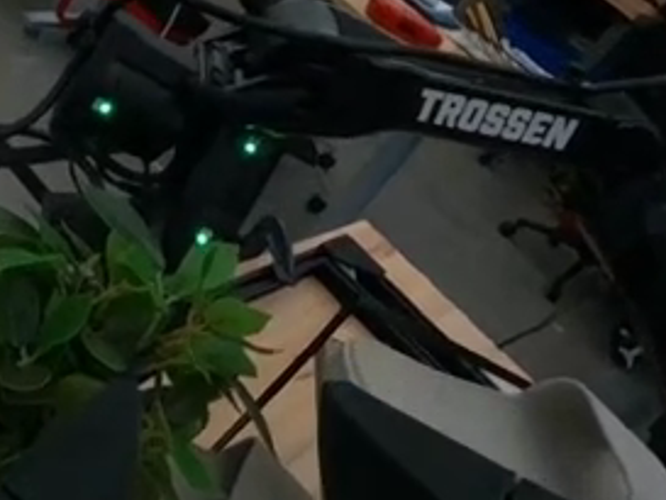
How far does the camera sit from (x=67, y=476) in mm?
71

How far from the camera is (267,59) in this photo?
0.44 meters

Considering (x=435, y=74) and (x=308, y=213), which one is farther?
(x=308, y=213)

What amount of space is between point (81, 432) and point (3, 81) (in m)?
2.58

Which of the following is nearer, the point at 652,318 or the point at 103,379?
the point at 103,379

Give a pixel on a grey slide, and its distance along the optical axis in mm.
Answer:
(547,452), 444 mm

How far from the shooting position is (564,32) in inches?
168.68

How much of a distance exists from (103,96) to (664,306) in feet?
1.30

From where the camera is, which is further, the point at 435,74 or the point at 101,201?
the point at 435,74

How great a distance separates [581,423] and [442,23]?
2059mm

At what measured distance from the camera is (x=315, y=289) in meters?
0.80

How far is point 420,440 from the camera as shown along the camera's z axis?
88mm

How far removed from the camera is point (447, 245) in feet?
10.94

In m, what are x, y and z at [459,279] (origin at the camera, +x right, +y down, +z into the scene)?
(0.460, 0.115, 3.155)

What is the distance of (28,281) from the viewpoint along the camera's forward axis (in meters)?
0.29

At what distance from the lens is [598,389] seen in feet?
10.35

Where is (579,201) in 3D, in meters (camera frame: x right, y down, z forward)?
(0.159, -0.032, 0.575)

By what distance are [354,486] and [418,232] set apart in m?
3.19
